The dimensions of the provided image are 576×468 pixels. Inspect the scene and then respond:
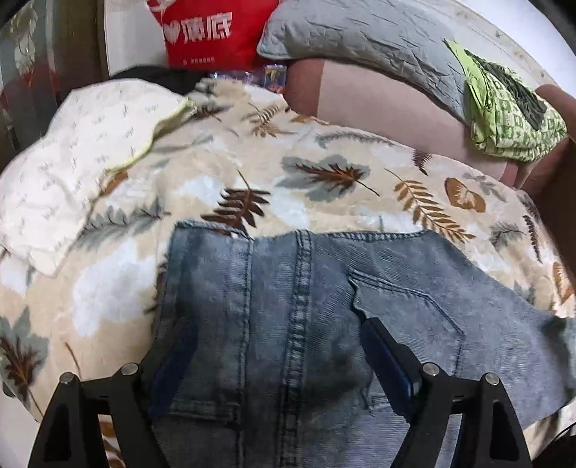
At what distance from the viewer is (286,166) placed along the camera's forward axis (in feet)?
1.167

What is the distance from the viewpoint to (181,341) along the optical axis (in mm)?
83

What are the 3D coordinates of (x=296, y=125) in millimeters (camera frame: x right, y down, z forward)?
(21, -238, 489)

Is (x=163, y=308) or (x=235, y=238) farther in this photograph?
(x=235, y=238)

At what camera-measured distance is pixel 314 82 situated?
0.535 m

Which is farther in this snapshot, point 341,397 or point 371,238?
point 371,238

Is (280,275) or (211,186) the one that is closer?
(280,275)

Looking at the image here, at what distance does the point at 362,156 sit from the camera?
416 mm

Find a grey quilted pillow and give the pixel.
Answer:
(357,30)

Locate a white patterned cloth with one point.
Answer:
(76, 159)

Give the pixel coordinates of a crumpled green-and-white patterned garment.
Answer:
(514, 116)

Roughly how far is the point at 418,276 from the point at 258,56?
2.036 feet

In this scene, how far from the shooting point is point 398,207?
32.1 centimetres

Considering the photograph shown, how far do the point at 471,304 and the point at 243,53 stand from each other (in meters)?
0.693

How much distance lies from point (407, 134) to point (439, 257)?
454 millimetres

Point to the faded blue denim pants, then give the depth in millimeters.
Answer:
(299, 292), 168 millimeters

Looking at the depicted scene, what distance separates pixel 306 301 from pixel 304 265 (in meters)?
0.028

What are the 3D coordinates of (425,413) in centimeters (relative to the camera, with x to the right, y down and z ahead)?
(4.1, 5.0, 4.6)

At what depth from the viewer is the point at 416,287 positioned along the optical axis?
0.703 feet

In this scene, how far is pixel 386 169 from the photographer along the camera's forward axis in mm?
400

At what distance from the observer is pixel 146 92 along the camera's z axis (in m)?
0.360
